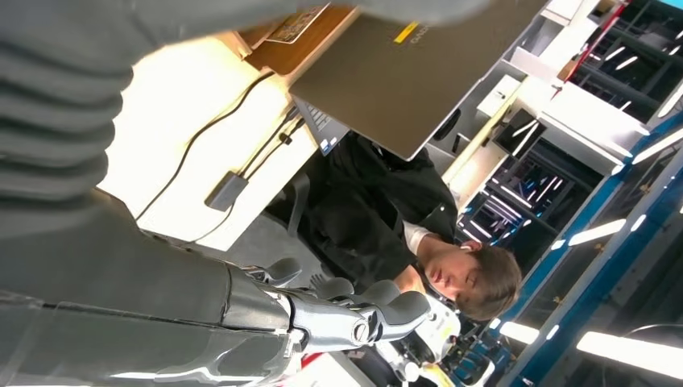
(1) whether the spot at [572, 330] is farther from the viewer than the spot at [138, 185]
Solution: Yes
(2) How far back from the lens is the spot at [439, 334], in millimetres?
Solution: 1957mm
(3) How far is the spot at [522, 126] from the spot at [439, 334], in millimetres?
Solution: 1839mm
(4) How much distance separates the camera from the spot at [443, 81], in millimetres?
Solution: 426mm
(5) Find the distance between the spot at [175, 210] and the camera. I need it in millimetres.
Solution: 533mm
